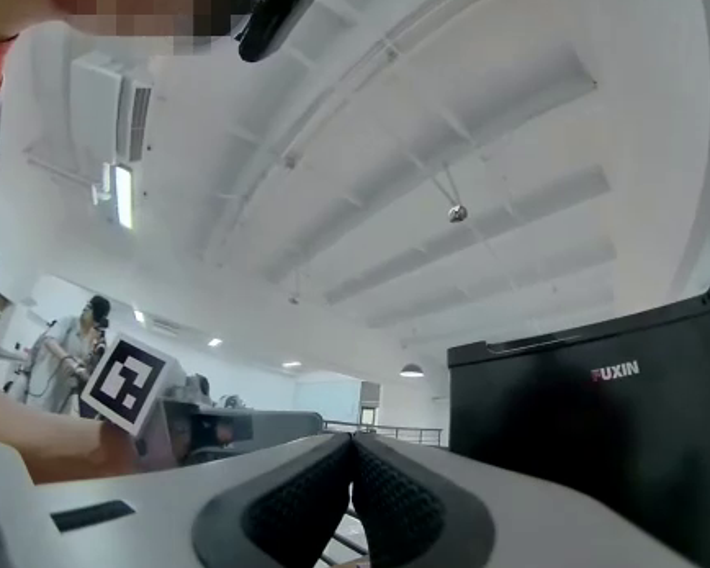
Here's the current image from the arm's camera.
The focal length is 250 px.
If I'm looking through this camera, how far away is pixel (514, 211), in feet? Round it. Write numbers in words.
ten feet
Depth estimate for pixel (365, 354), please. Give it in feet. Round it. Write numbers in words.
nineteen feet
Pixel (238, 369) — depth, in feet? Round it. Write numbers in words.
sixteen feet
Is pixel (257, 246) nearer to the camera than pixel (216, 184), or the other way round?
pixel (216, 184)
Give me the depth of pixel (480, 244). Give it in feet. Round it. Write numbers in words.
twelve feet
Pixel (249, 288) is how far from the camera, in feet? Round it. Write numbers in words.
fifteen feet
